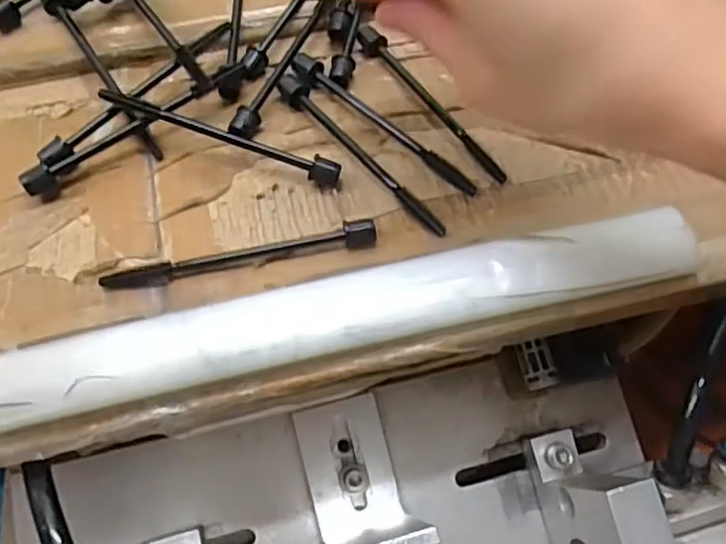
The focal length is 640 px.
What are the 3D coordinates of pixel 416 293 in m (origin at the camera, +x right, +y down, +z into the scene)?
(0.018, 0.007, 0.217)

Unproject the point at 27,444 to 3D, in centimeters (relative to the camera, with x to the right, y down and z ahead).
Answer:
(-10.5, 5.4, 20.0)

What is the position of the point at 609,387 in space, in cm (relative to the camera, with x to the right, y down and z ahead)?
(12.1, 5.7, 31.4)

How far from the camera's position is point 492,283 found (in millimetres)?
219

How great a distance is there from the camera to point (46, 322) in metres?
0.22

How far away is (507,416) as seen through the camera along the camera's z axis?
30.1 centimetres

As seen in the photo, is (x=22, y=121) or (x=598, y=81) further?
(x=22, y=121)

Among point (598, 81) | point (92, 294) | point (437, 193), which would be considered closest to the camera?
point (598, 81)

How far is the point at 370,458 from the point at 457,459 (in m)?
0.04

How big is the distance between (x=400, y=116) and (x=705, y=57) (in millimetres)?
137

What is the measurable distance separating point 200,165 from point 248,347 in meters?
0.09

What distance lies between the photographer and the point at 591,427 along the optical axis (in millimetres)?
305

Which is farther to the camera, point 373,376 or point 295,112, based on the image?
point 295,112

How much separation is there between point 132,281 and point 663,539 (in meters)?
0.21

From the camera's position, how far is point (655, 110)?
0.17 meters

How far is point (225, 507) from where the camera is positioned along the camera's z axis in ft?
0.90

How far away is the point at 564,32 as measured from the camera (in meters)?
0.17

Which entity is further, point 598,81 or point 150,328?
point 150,328

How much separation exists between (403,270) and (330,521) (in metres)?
0.12

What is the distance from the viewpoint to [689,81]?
0.16m

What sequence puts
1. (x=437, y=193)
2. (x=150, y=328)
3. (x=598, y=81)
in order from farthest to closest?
(x=437, y=193)
(x=150, y=328)
(x=598, y=81)

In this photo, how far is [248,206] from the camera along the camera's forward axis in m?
0.25
